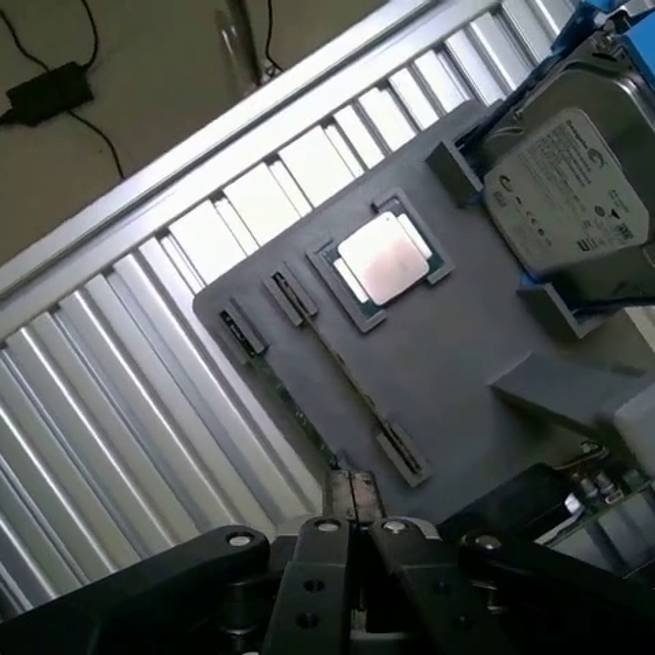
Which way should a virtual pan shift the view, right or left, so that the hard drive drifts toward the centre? Right.
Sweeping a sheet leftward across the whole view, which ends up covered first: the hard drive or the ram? The hard drive.
